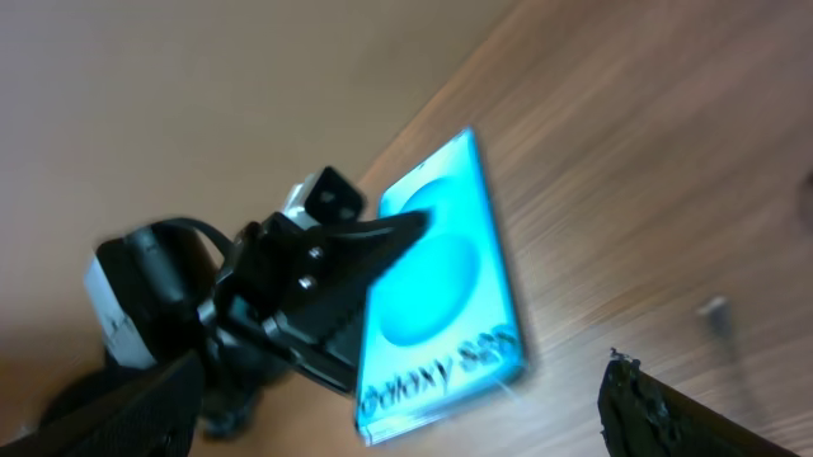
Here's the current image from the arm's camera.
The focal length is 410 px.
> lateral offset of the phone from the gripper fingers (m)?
right: 0.013 meters
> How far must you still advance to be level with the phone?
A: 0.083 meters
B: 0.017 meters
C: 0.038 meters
C
